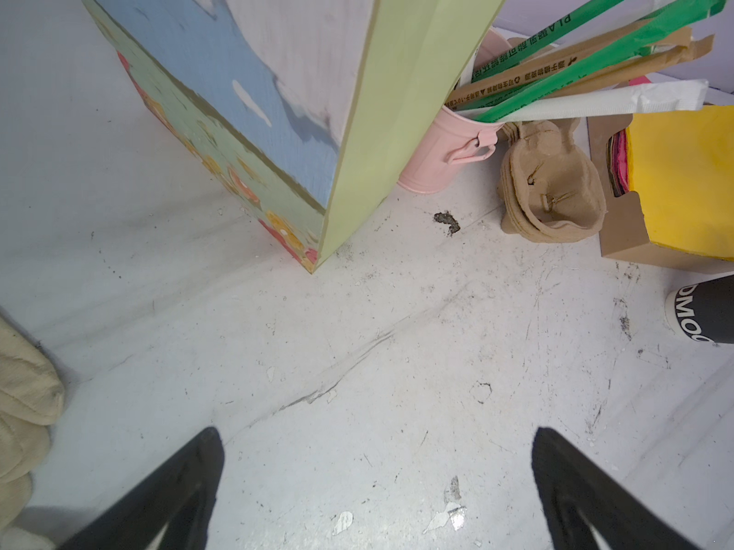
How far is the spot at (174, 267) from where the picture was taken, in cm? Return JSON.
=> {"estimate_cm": 27.1}
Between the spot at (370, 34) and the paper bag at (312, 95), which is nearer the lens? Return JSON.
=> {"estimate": "spot at (370, 34)"}
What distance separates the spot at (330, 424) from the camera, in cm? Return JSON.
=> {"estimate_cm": 27.3}
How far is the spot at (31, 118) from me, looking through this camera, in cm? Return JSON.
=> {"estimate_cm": 27.0}
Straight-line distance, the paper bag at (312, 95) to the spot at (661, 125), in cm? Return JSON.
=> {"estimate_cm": 50.3}
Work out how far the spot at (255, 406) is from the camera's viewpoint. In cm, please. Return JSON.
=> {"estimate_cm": 26.3}
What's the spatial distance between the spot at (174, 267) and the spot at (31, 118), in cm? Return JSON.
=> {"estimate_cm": 16.5}
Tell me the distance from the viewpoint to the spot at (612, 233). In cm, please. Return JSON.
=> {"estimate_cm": 36.5}
